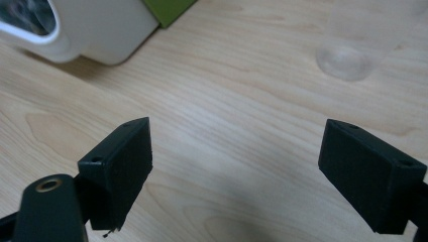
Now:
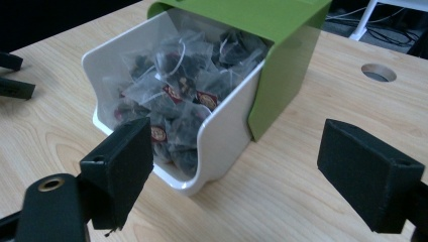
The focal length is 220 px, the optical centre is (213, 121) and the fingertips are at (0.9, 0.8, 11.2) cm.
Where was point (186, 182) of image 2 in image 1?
[46, 35]
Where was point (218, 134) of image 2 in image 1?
out of view
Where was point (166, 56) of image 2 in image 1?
out of view
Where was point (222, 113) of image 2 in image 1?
out of view
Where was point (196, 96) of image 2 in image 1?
out of view
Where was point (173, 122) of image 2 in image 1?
out of view
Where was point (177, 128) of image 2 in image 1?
out of view
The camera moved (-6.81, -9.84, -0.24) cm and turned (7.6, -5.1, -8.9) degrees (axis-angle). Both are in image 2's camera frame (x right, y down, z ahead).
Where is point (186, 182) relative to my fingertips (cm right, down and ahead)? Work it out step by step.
Match in image 1: (46, 35)
Lens distortion: small
Without the rotation = (46, 35) rotated by (-7.6, 5.1, 8.9) degrees = (93, 50)
Disparity in y = 50 - 182 = -132 px
Pixels from centre = 50 - 121 = -71 px
Depth = (focal length * move down - pixels from centre * move ahead) / disparity = (220 * (-9.84) - (-71) * (-0.24)) / (-132) = (-2164.8 - 17.04) / (-132) = -2181.84 / (-132) = 16.5 cm
Right of the camera = (x - centre x) * depth / focal length = (186 - 213) * 16.5 / 220 = -2.0 cm
Down from the camera = (y - centre y) * depth / focal length = (182 - 121) * 16.5 / 220 = 4.6 cm
From the fingertips = (right, down, depth) - fingertips = (-2.0, 4.6, 16.5) - (0.9, 0.8, 11.2) = (-2.9, 3.8, 5.3) cm
Is that point where the fingertips would close? no
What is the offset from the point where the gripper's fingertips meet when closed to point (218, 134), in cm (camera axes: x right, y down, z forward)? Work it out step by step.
Match in image 1: out of view, so can't triangulate
Estimated depth ~ 15.9 cm
Right of the camera = (x - centre x) * depth / focal length = (218 - 213) * 15.9 / 220 = 0.4 cm
Down from the camera = (y - centre y) * depth / focal length = (134 - 121) * 15.9 / 220 = 0.9 cm
From the fingertips = (right, down, depth) - fingertips = (0.4, 0.9, 15.9) - (0.9, 0.8, 11.2) = (-0.5, 0.1, 4.7) cm
Is that point where the fingertips would close? no
